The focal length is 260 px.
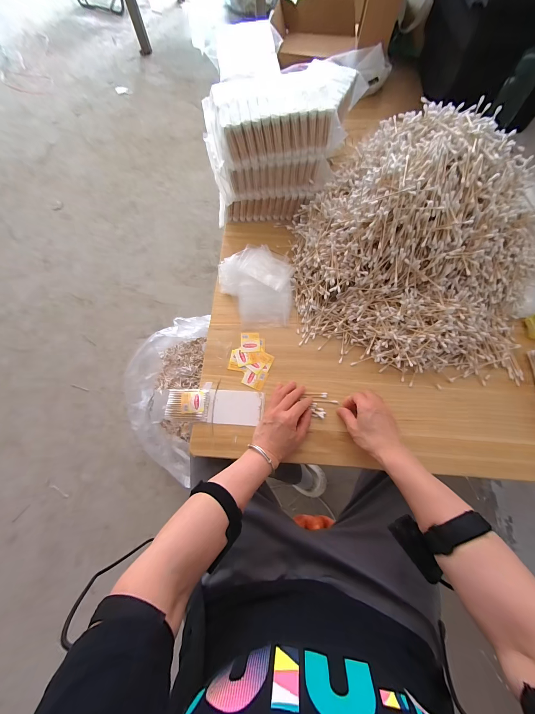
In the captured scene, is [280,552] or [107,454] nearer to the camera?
[280,552]

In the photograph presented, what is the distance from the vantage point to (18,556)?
0.923 m

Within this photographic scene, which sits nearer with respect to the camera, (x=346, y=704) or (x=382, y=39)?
(x=346, y=704)

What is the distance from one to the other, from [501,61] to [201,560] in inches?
42.63

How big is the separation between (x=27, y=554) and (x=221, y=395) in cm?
109.0

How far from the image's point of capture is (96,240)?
48.64 inches

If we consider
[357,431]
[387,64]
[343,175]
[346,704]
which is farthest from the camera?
[387,64]

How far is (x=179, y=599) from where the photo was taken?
259mm

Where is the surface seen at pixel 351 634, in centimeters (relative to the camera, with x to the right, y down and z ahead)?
(10.7, 35.0, 32.8)

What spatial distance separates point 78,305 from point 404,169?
4.434 feet

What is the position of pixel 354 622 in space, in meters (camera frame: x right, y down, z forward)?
(0.113, 0.343, 0.335)

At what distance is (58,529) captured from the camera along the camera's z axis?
0.944 m

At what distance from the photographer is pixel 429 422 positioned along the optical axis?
45.8cm

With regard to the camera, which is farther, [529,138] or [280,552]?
[529,138]

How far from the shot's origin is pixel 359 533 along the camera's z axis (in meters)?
0.414

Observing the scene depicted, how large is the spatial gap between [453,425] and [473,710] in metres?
0.367

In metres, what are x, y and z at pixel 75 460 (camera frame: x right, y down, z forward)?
(-0.737, 0.396, 0.997)

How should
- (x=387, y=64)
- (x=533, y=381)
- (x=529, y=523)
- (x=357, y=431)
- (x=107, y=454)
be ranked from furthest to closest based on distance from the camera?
1. (x=107, y=454)
2. (x=387, y=64)
3. (x=529, y=523)
4. (x=533, y=381)
5. (x=357, y=431)

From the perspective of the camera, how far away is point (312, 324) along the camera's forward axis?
0.521 metres

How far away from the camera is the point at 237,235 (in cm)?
64.1

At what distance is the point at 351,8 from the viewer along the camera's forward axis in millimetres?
811

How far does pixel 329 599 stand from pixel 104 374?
107.4 centimetres

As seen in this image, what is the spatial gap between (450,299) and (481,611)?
0.408 meters
